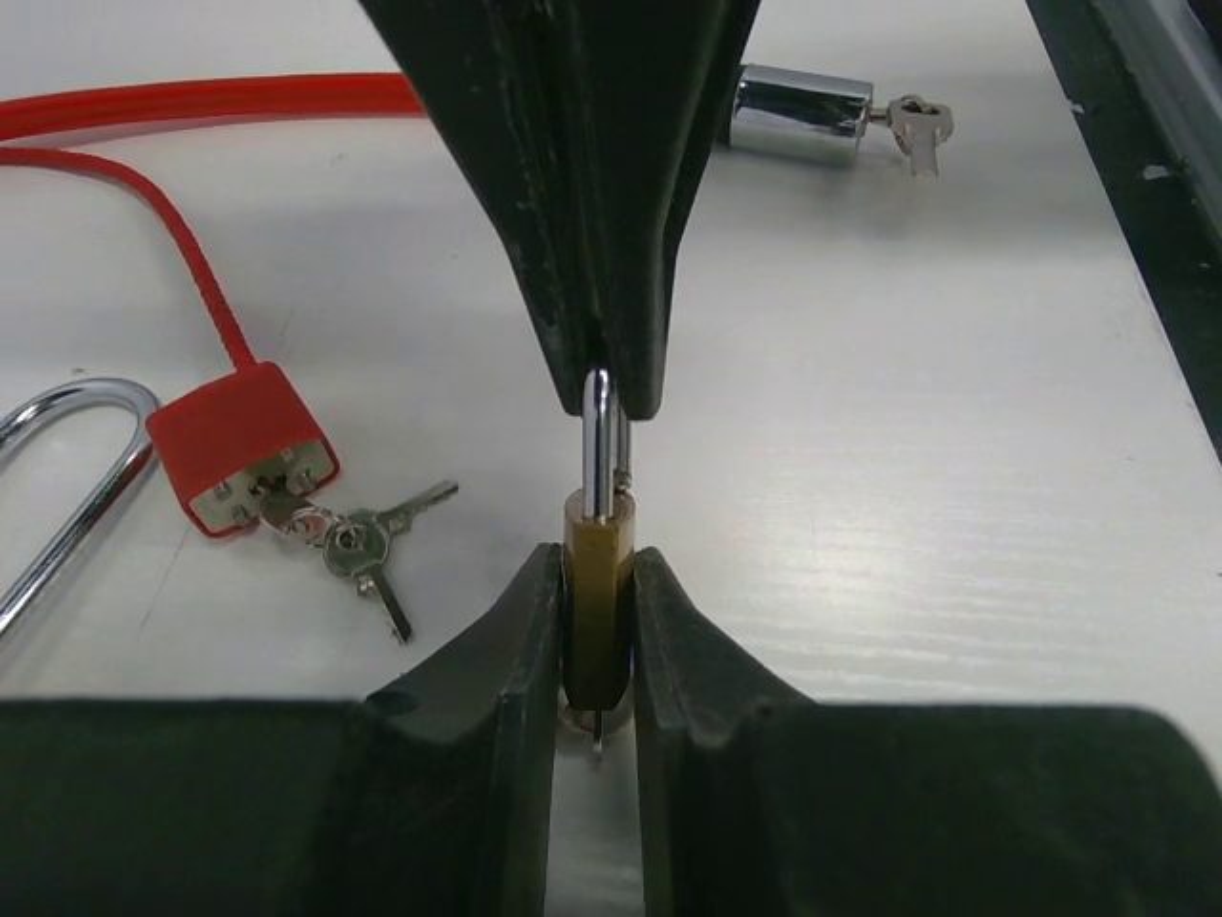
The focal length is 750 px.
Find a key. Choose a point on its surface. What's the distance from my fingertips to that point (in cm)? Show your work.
Where the fingertips would meet: at (596, 562), depth ~ 14.9 cm
Key: at (923, 125), depth ~ 21.4 cm
Forward = object depth - fingertip depth = 21.4 - 14.9 = 6.5 cm
Right of the fingertips ~ 9.3 cm
Down from the fingertips ~ -11.9 cm
Total distance = sqrt(forward**2 + right**2 + down**2) = sqrt(6.5**2 + 9.3**2 + (-11.9)**2) = 16.4 cm
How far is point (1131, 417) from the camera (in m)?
0.18
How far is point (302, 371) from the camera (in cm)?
20.0
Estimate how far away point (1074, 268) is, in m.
0.21
